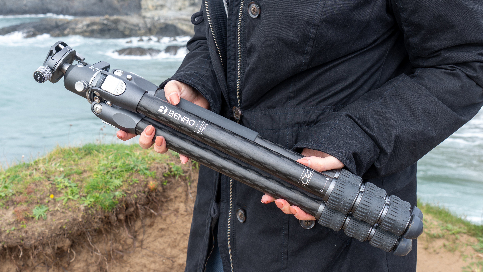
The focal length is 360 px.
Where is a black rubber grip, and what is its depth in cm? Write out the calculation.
Pixel: (343, 192)
Edge pixels: (337, 210), (350, 173)
Apparent size = sqrt((350 - 337)^2 + (210 - 173)^2) = 39 px
Physical size: about 4.4 cm
Distance = focal length * physical size / apparent size = 360 * 4.4 / 39 = 40.6 cm
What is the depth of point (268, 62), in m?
0.46
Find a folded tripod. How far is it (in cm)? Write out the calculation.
Pixel: (236, 151)
Edge pixels: (45, 61), (416, 235)
Apparent size = sqrt((416 - 45)^2 + (235 - 61)^2) = 410 px
Physical size: about 53.1 cm
Distance = focal length * physical size / apparent size = 360 * 53.1 / 410 = 46.6 cm
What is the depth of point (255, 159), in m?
0.44
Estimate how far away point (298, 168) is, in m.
0.42
